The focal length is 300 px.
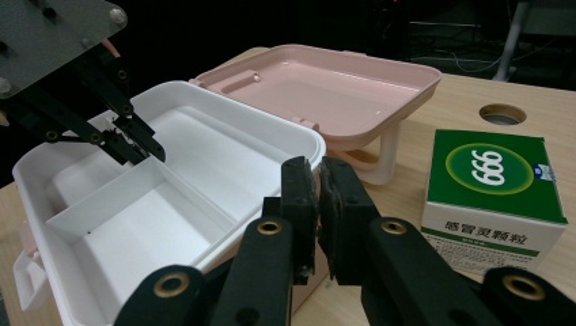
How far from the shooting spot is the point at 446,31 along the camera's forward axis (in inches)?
75.72

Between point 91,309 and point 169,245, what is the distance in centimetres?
4.9

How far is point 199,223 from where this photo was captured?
0.188 meters

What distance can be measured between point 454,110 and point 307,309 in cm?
32.0

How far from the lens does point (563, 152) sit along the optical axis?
0.307m

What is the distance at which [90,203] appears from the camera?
7.53 inches

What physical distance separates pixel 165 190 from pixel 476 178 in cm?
22.4

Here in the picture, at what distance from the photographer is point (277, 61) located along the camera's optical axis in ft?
1.278

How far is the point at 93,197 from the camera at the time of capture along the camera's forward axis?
0.630 feet

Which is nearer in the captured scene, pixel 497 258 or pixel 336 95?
pixel 497 258

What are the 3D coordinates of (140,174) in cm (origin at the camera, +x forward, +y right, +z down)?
(20.9, -10.4, 0.8)

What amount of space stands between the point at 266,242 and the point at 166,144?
0.745ft

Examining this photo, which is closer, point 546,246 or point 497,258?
point 546,246

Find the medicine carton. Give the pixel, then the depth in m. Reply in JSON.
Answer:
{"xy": [495, 197], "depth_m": 0.194}

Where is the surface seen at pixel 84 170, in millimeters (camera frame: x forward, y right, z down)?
(260, -180, 7)

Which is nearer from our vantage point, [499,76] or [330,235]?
[330,235]

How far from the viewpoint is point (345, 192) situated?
80mm

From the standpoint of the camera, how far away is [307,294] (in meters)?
0.238
